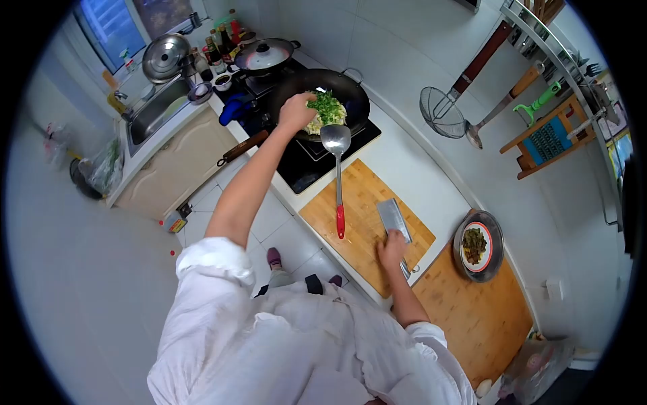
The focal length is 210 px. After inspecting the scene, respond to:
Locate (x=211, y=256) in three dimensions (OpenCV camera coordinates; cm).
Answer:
(-13.2, 5.9, 21.8)

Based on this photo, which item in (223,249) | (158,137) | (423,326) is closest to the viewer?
(223,249)

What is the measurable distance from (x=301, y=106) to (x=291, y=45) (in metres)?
0.625

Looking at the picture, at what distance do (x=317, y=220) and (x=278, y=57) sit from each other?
754mm

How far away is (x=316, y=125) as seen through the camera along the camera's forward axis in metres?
0.698

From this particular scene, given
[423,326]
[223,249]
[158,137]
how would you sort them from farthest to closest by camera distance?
[158,137], [423,326], [223,249]

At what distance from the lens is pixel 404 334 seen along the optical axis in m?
0.243

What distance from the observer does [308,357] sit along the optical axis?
16.5 cm

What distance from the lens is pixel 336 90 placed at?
72.3 centimetres

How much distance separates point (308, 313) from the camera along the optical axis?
23.6cm

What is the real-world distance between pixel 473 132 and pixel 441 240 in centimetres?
43.6

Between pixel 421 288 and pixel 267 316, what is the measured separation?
0.662 metres

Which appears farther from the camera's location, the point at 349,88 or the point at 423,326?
the point at 349,88

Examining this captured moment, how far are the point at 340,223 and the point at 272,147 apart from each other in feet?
1.212

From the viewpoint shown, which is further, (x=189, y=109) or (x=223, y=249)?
(x=189, y=109)

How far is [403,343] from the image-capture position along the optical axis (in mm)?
219

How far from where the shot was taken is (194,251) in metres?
0.214

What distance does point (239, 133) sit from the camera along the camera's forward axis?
29.76 inches

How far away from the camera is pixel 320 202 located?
715mm

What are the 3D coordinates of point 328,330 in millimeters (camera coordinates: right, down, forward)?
(7, 144, 211)

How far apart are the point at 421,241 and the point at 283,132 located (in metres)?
0.602

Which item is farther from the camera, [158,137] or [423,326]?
[158,137]

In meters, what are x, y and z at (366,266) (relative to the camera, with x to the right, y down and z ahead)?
(0.148, 0.198, 0.657)
